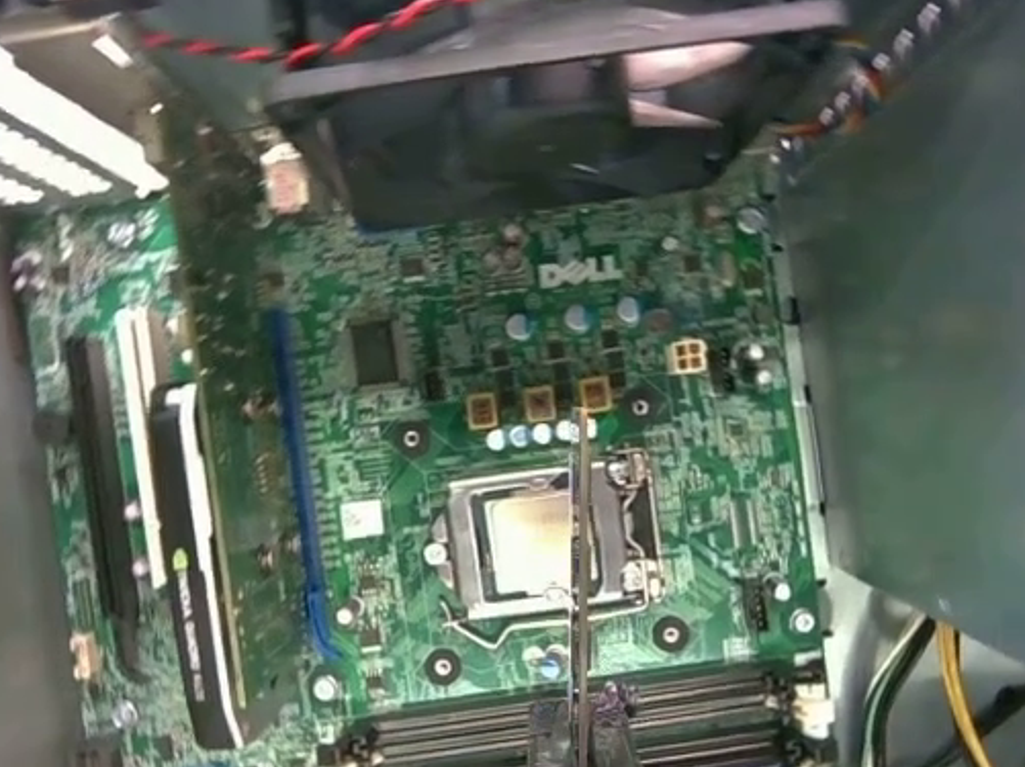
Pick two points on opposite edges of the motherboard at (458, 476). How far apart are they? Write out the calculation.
Physical size: about 24.4 cm
Endpoints: (57, 513), (798, 445)
Size in the image = sqrt((798 - 57)^2 + (513 - 445)^2) = 744 px
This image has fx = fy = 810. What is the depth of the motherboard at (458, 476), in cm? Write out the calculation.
Distance = focal length * physical size / size in the image = 810 * 24.4 / 744 = 26.6 cm
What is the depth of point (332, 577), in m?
0.265
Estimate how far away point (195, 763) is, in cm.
26.4
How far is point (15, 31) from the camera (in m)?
0.153
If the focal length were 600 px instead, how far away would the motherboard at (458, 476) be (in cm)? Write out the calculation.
Distance = focal length * physical size / size in the image = 600 * 24.4 / 744 = 19.7 cm
